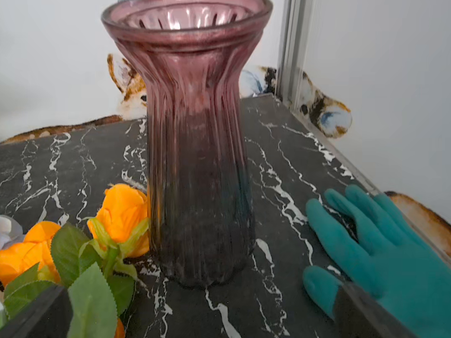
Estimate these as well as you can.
Calculate the end-effector-frame translation, excluding approach, that aligns the gripper with the purple vase.
left by 0.007m; up by 0.002m
Along the direction of approach, how far does the purple vase lie ahead of the tips?
0.100m
